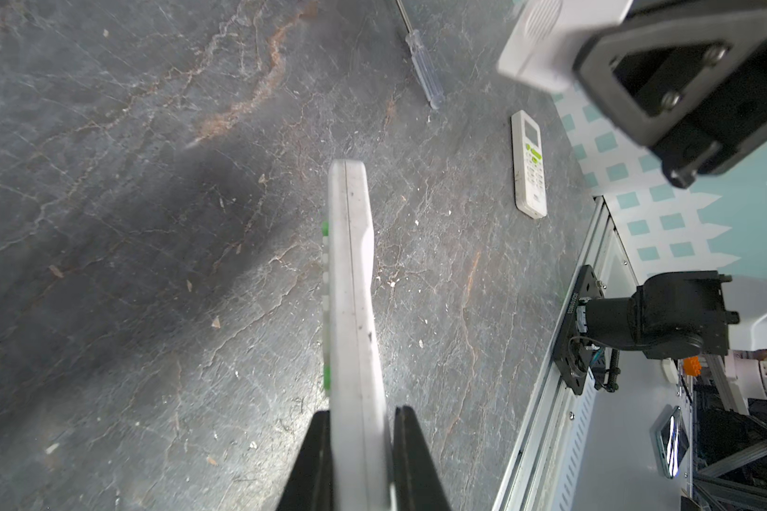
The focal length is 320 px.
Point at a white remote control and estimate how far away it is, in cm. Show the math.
Position in the image: (526, 133)
Opposite edges: (524, 111), (532, 217)
Apparent span = √((532 - 524)² + (217 - 111)²) = 106 px
Real span ≈ 14.3 cm
Depth = focal length × real span / apparent span = 320 × 14.3 / 106 = 43.2 cm
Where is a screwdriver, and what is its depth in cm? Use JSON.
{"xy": [426, 75], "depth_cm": 34.3}
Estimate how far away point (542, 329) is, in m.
0.40
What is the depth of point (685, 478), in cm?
64.0
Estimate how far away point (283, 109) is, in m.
0.23
